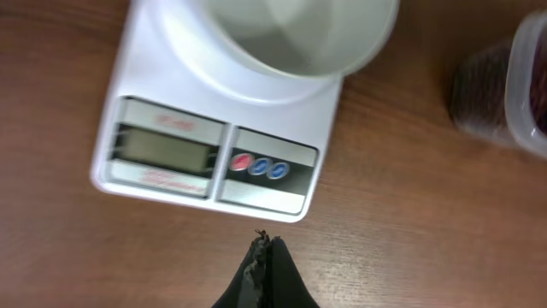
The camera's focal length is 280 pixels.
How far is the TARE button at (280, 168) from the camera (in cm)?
20.0
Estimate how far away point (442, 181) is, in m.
0.292
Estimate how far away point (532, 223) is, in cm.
34.5
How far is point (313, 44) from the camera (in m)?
0.188
